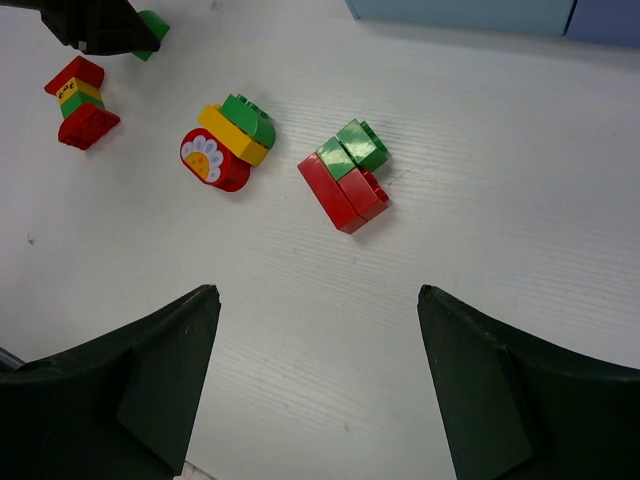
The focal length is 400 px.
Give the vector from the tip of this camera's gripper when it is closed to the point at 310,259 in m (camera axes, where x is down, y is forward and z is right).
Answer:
(-0.003, 0.184, -0.005)

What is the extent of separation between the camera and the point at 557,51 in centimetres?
27.6

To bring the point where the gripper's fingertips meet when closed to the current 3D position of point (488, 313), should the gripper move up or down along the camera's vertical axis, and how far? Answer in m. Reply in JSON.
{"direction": "down", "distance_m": 0.032}

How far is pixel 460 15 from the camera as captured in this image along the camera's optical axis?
0.948ft

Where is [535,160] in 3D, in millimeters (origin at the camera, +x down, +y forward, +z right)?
(-55, 274, 154)

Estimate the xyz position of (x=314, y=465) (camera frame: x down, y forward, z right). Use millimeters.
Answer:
(181, 312, -2)

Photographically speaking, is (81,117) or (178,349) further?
(81,117)

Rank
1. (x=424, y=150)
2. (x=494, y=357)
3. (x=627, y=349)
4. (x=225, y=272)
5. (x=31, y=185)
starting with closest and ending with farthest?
1. (x=494, y=357)
2. (x=627, y=349)
3. (x=424, y=150)
4. (x=225, y=272)
5. (x=31, y=185)

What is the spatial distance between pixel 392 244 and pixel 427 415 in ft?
0.419

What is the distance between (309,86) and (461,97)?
0.430 feet

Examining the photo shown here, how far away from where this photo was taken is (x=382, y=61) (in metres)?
0.327

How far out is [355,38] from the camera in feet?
1.110

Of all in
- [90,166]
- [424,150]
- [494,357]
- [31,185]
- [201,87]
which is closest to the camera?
[494,357]

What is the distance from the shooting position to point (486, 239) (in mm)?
281

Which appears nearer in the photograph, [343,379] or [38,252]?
[343,379]

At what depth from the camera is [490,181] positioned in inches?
11.19

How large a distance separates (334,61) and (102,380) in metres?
0.331

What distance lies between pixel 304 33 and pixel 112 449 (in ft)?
1.198

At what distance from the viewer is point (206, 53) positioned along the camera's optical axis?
402 mm

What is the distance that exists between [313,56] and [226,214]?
0.164 meters

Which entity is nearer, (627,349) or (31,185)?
(627,349)

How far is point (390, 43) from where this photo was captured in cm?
32.5

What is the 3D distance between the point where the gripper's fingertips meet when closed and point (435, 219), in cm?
17.6

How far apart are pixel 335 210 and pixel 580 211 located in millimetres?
166

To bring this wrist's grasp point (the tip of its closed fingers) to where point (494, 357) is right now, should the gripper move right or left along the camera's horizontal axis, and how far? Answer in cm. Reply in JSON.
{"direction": "right", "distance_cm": 3.8}

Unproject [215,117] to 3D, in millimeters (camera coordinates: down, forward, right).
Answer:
(-107, 348, -89)

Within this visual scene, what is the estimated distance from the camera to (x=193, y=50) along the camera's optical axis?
1.344ft
